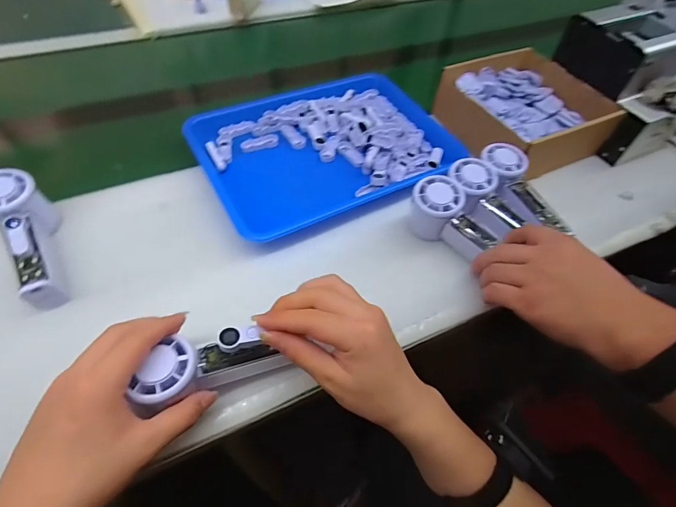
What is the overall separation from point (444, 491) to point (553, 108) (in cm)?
58.7

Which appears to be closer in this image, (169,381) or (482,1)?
(169,381)

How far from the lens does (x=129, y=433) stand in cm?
24.6

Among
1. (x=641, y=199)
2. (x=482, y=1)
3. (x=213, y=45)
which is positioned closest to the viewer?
(x=641, y=199)

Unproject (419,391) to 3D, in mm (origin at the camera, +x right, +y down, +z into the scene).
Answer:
(68, 115, 297)

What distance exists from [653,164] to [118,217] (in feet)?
2.56

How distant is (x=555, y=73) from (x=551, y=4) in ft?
1.72

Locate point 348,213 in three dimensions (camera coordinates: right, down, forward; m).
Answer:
(0.014, -0.048, 0.466)

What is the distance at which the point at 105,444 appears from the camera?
234mm

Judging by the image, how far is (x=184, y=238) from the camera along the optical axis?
1.512 ft

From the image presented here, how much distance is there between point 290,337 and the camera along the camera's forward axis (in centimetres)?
28.2

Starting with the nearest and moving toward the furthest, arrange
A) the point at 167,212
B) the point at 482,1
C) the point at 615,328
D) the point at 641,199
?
the point at 615,328 < the point at 167,212 < the point at 641,199 < the point at 482,1

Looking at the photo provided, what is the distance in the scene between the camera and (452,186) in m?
0.43

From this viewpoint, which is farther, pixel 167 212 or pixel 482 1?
pixel 482 1

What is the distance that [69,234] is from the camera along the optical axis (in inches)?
17.13

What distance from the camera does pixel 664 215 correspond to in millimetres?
516

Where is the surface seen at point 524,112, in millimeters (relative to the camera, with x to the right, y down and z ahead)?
(303, -225, 604)

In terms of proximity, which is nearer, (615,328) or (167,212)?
(615,328)

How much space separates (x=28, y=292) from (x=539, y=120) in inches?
27.71

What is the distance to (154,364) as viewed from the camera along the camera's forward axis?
0.29m

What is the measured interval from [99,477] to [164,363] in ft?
0.27

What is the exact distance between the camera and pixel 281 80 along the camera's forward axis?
754 millimetres

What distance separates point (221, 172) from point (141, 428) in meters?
0.34
